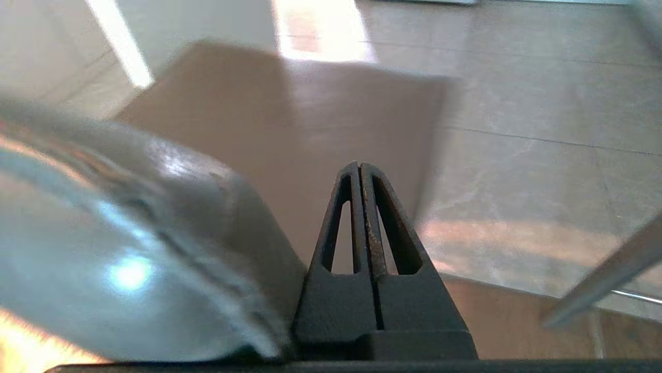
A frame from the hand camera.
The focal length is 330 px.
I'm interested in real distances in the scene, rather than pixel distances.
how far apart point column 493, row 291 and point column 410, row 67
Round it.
~1.06 m

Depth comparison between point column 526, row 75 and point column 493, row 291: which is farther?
point column 526, row 75

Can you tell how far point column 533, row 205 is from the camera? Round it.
~1.01 m

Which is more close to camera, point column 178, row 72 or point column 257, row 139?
point column 257, row 139

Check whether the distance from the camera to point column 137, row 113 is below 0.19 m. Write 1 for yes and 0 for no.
0

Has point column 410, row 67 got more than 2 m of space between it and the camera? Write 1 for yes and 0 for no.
0

